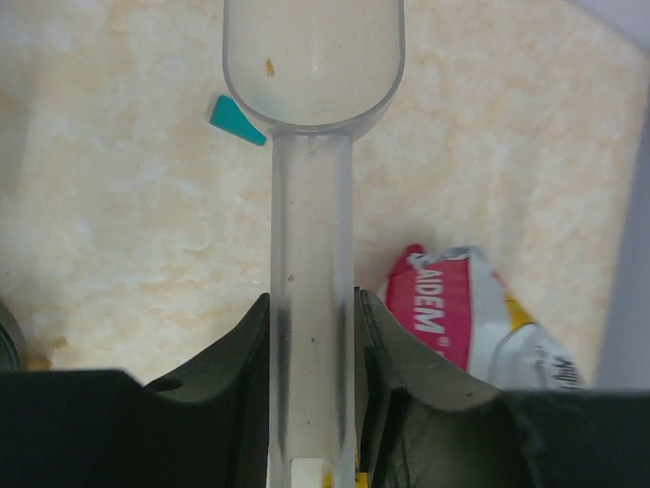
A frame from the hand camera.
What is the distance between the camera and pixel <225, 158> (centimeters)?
Close to 39 cm.
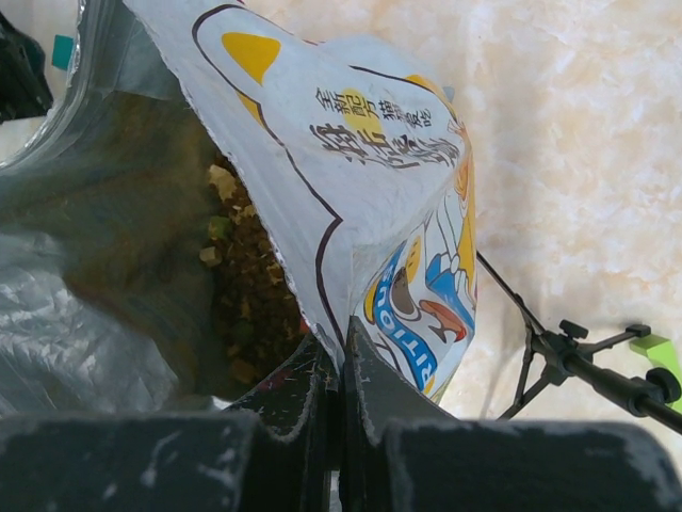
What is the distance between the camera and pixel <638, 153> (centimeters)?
Close to 42 cm.
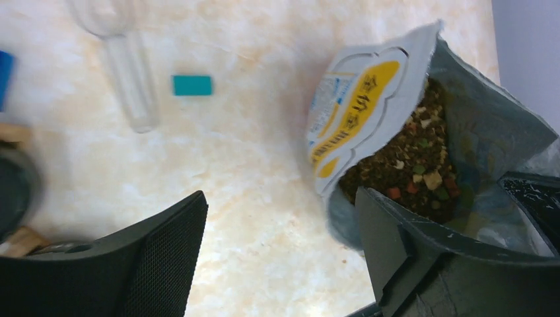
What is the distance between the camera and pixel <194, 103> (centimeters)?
Close to 39 cm.
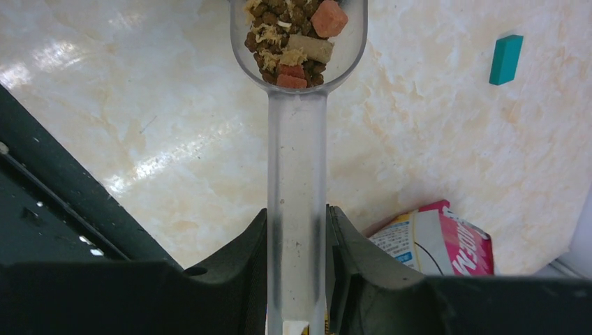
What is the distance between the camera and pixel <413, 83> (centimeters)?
Close to 32 cm.
